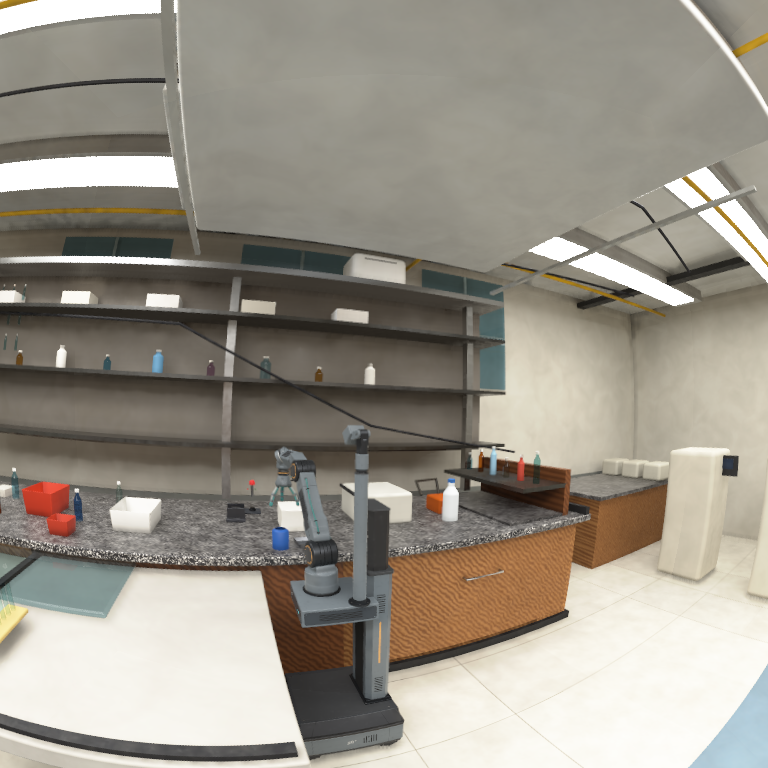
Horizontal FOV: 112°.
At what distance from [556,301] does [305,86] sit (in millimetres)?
4616

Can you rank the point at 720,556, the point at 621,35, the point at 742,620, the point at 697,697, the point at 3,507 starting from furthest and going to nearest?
the point at 720,556 > the point at 742,620 > the point at 3,507 > the point at 697,697 > the point at 621,35

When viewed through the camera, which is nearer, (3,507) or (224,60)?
(224,60)

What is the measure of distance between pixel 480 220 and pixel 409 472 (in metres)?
2.644

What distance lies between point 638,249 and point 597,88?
2.967m

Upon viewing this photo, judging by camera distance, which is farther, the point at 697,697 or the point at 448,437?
the point at 448,437

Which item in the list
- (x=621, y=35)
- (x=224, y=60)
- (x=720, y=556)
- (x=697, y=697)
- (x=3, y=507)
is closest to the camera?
(x=621, y=35)

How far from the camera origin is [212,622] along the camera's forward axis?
4.033ft

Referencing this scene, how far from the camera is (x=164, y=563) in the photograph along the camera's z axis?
5.221 ft

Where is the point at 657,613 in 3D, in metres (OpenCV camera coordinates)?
(2.244, 1.883, 2.298)

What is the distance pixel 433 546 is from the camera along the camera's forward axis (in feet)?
6.921

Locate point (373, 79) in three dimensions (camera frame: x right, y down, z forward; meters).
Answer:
(-0.037, -1.061, 1.088)

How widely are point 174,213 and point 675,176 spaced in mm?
3261

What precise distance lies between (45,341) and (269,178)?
257.8 cm

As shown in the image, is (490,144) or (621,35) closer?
(621,35)

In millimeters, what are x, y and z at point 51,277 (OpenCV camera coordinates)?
(-2967, -950, 2546)

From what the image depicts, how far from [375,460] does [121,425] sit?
94.50 inches

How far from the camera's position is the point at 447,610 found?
2.185 meters

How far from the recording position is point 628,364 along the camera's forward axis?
17.917 ft

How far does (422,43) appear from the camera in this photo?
0.910 metres

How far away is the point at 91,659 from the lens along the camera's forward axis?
789 mm

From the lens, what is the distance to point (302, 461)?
1.733 metres

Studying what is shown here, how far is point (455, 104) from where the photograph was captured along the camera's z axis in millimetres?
1200
